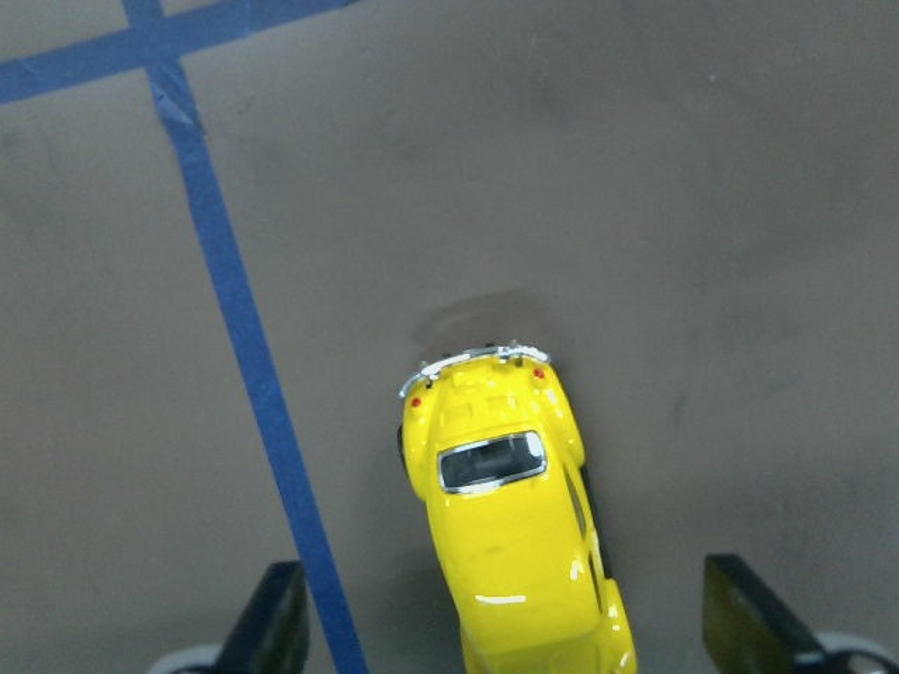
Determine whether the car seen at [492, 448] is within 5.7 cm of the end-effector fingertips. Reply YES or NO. YES
